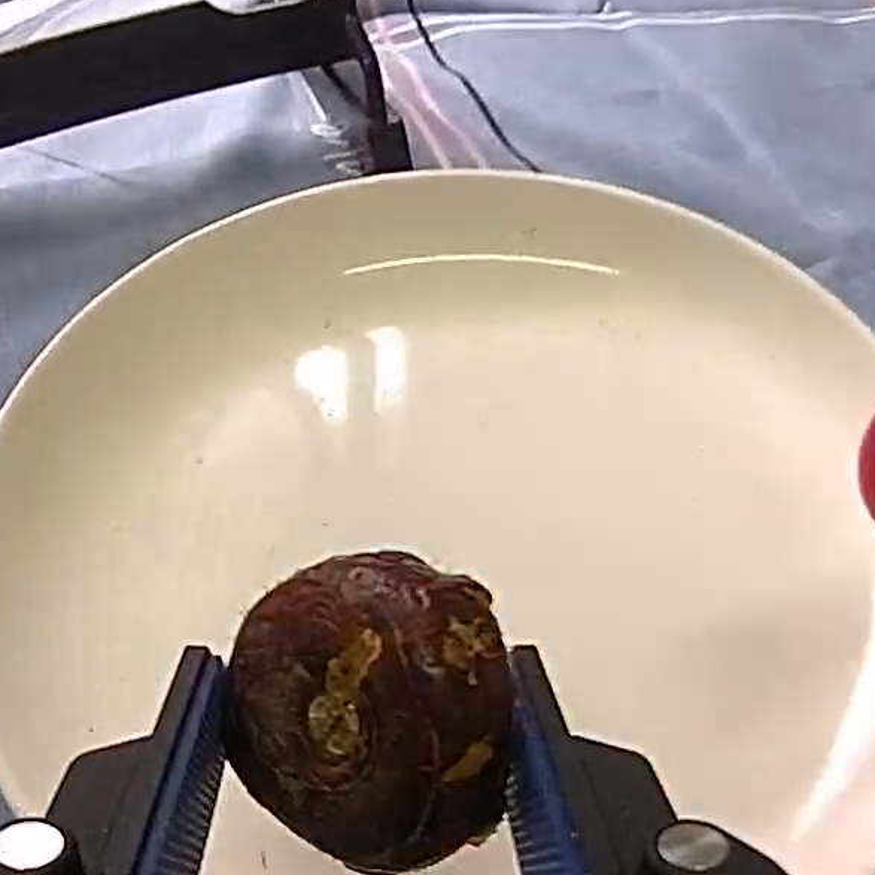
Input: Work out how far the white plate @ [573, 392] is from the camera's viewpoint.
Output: 0.265 metres.
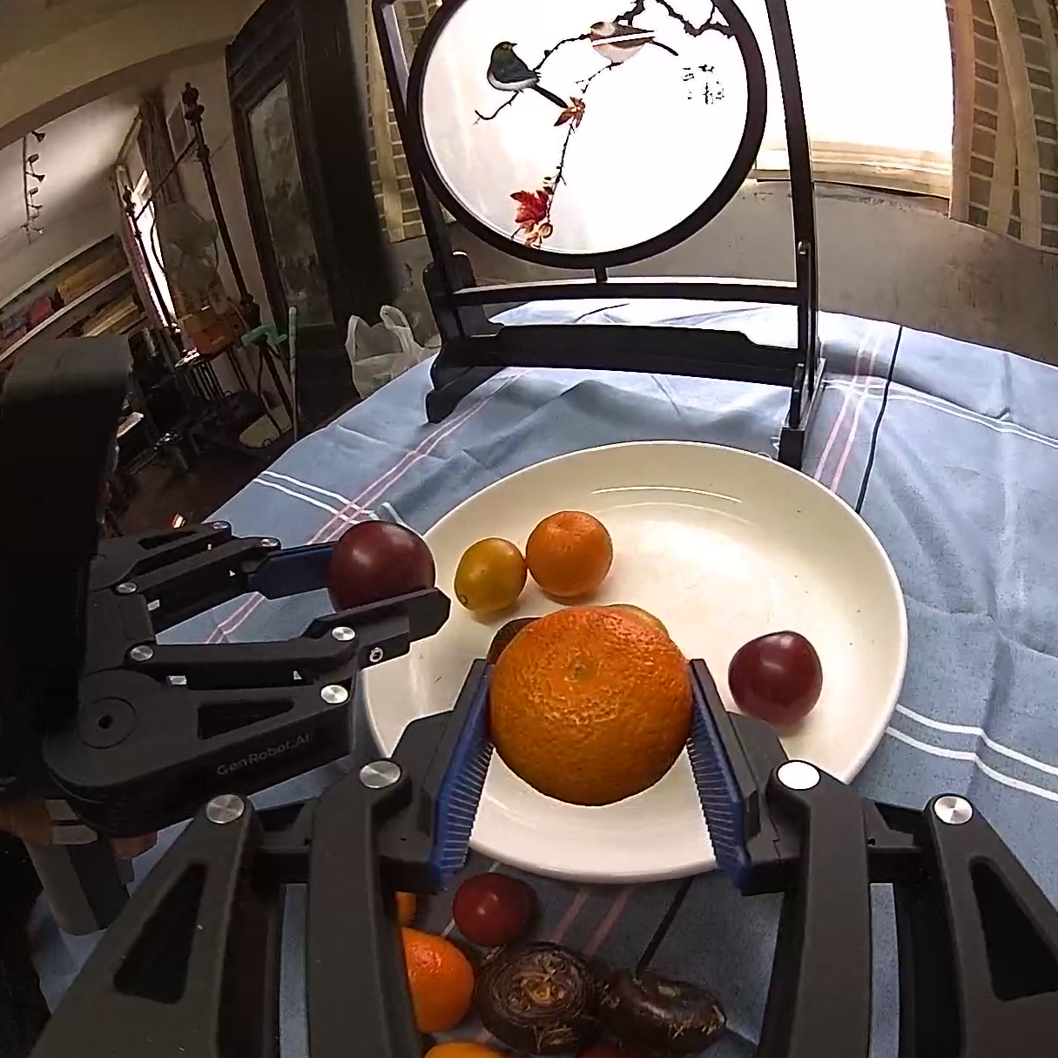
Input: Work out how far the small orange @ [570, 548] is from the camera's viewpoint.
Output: 0.264 metres.
